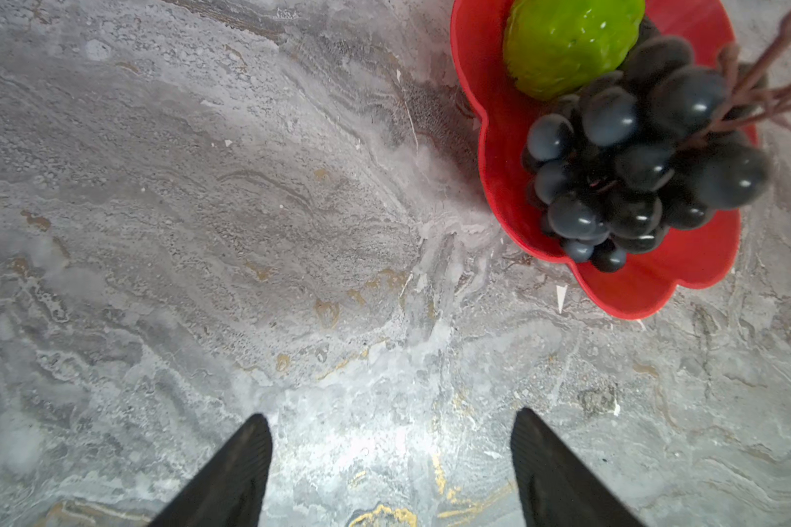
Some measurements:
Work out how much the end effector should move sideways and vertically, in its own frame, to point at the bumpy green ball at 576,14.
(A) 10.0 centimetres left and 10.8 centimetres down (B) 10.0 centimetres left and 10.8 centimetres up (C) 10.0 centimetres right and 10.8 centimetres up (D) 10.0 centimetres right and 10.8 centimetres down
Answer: C
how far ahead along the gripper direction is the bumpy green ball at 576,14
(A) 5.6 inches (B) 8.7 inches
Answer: A
